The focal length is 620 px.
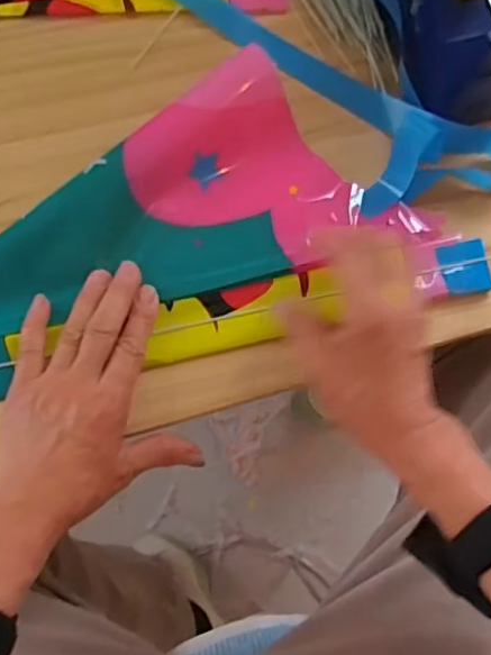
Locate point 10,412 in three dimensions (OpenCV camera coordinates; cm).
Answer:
(-15.3, 5.7, 41.1)

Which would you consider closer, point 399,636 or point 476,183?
point 399,636

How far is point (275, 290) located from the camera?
1.508 feet

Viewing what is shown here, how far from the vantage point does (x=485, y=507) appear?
1.071 feet

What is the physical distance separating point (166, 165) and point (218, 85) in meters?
0.068

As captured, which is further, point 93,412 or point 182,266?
point 182,266

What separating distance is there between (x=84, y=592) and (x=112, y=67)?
462 millimetres

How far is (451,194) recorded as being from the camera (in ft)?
1.622

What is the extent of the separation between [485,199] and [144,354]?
294 mm

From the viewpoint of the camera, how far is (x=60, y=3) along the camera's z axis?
0.498 metres

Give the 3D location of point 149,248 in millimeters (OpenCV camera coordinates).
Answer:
(-68, -55, 458)

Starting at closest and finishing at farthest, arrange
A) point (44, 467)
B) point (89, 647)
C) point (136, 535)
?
1. point (44, 467)
2. point (89, 647)
3. point (136, 535)

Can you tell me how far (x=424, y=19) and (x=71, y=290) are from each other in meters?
0.317

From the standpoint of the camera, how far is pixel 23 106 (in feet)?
1.619

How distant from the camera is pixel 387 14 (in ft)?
1.614

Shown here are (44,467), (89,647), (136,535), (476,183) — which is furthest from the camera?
(136,535)

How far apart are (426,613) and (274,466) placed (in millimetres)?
533

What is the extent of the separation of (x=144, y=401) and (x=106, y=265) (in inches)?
3.99

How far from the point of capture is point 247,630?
488mm

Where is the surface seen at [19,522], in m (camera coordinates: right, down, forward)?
(-0.133, 0.116, 0.366)

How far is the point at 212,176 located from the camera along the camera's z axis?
1.533 feet

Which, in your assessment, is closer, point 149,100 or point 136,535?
point 149,100

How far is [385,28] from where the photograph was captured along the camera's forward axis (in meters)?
0.499
